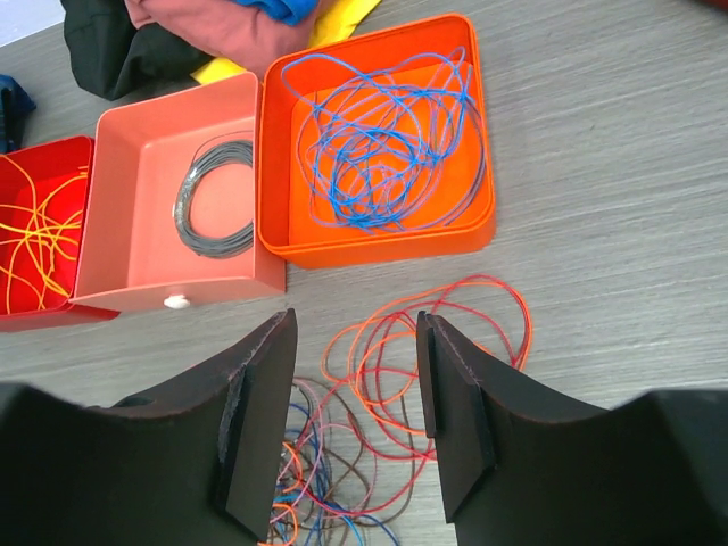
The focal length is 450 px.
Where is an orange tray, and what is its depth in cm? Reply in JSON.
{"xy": [289, 232], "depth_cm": 41.0}
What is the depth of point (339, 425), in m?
0.353
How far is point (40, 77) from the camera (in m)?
0.587
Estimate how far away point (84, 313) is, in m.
0.420
